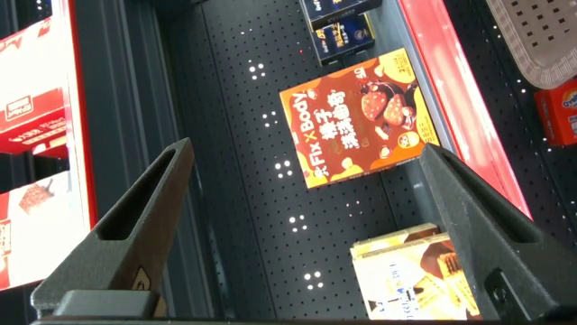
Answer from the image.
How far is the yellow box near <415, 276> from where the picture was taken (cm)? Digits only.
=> 35.3
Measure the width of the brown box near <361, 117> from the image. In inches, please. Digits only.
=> 6.7
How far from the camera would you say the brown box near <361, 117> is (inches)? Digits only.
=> 14.7
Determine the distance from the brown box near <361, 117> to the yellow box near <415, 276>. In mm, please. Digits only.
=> 205
